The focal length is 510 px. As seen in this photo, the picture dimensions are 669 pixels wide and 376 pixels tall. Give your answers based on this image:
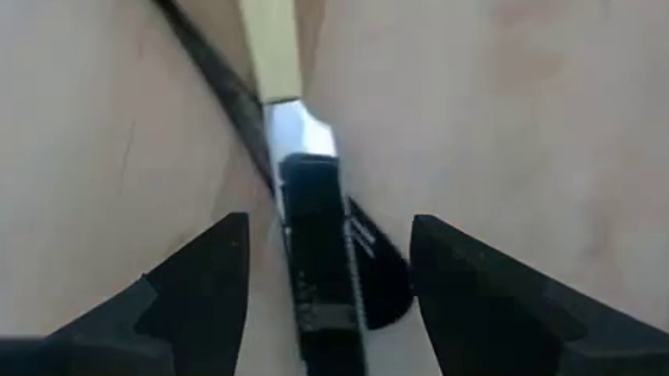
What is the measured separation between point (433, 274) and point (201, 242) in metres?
0.042

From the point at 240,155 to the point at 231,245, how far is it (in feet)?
0.141

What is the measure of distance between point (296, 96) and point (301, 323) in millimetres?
54

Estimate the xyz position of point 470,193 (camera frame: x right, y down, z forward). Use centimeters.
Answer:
(3.3, 0.1, 12.9)

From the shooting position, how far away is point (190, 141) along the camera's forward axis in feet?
0.408

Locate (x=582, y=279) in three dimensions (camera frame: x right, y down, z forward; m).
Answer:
(0.059, 0.022, 0.130)

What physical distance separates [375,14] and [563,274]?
7.9cm

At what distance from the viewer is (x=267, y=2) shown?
0.122 meters

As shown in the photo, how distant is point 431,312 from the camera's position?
0.098 m

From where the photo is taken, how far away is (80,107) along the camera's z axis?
0.123 metres

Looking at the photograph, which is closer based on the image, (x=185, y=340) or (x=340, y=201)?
(x=185, y=340)

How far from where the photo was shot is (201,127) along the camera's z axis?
0.410ft

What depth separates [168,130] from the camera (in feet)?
0.407

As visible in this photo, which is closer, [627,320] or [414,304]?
[627,320]

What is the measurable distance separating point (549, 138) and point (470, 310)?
6.7 centimetres

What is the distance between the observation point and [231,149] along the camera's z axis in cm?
12.5

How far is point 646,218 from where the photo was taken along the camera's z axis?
0.434 ft

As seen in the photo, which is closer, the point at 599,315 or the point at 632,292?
the point at 599,315

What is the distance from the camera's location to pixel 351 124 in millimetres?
128

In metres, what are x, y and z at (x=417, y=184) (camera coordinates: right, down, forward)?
(0.020, -0.001, 0.128)

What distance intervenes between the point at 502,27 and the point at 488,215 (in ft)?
0.161
